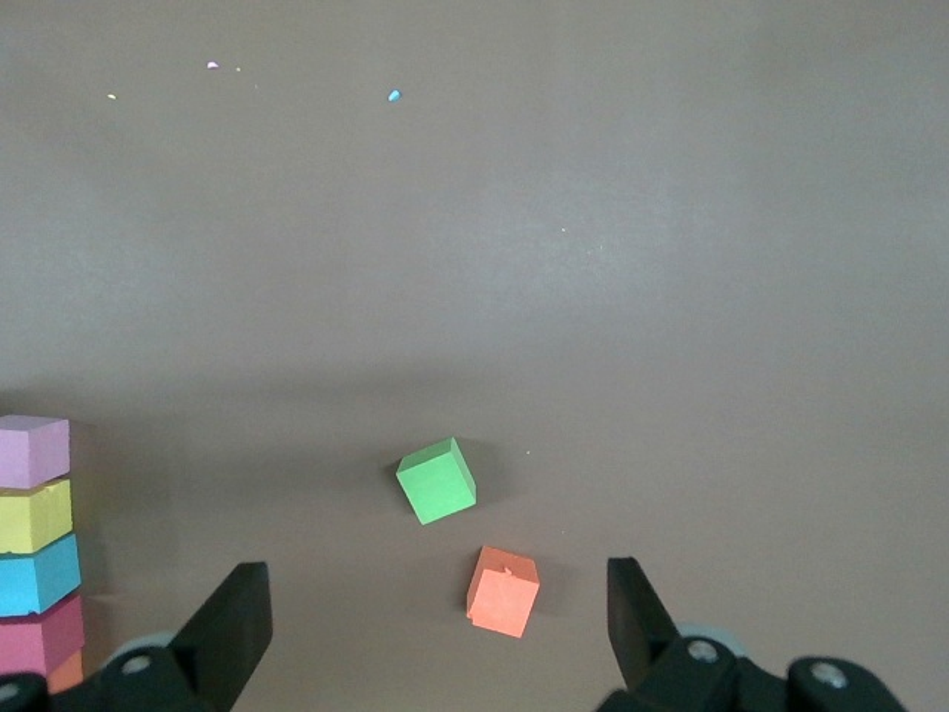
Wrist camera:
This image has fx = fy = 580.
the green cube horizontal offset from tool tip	left by 2.6 centimetres
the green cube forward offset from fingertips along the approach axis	39.5 centimetres
